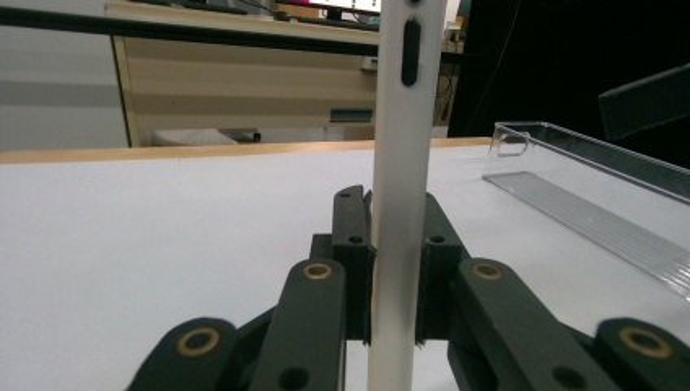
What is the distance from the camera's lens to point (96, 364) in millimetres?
174

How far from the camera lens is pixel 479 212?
37.5cm

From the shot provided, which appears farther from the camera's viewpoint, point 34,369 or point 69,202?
point 69,202

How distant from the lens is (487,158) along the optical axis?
1.486ft

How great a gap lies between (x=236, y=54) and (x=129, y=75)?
0.379 m

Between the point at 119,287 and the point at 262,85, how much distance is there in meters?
1.322

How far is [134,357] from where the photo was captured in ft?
0.589

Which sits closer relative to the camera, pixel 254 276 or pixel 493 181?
pixel 254 276

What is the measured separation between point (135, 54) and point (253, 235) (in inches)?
48.70

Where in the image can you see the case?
(402,196)

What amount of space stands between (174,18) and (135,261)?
48.02 inches

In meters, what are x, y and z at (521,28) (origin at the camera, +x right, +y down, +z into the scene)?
(0.624, -0.594, 1.248)

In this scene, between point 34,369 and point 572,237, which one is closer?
point 34,369

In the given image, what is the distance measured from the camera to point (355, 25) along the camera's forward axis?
1622 millimetres

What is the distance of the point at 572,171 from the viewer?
36.0cm

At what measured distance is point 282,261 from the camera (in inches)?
10.37

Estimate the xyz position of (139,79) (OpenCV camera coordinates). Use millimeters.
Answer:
(-737, -414, 1247)

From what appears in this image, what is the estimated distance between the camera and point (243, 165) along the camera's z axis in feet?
1.356
